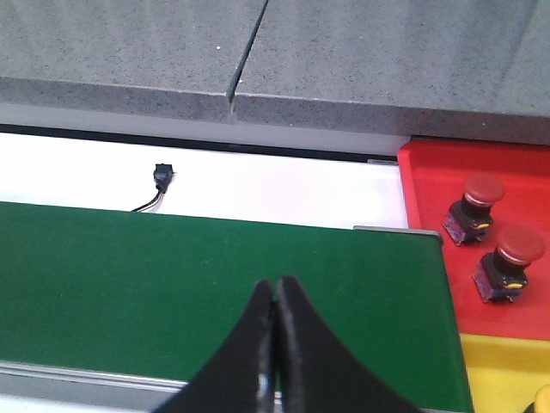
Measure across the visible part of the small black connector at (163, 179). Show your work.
Physical span ≈ 3.8 cm
Endpoints: (163, 163), (163, 193)
Apparent span = 193 − 163 = 30 px
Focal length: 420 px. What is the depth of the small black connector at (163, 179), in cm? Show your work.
Distance from the camera = focal length × physical span / apparent span = 420 × 3.8 / 30 = 53.2 cm
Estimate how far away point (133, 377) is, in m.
0.296
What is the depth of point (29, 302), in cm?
33.5
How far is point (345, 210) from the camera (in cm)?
49.5
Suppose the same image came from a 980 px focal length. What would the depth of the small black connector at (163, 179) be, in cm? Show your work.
Distance from the camera = focal length × physical span / apparent span = 980 × 3.8 / 30 = 124.1 cm
